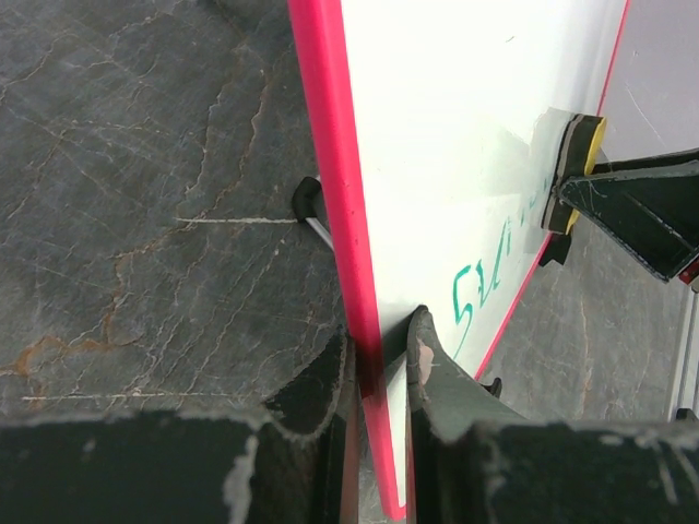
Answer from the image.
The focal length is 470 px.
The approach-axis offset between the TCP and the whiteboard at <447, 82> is 26 mm.
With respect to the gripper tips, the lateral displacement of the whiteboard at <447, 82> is 16 mm right.
